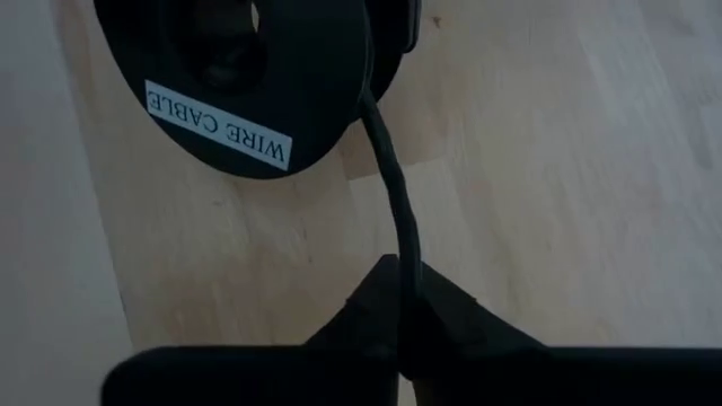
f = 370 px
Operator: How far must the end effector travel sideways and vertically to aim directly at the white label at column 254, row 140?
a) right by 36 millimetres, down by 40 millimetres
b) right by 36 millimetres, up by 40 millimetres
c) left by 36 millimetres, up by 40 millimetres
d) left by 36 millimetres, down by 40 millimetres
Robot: c
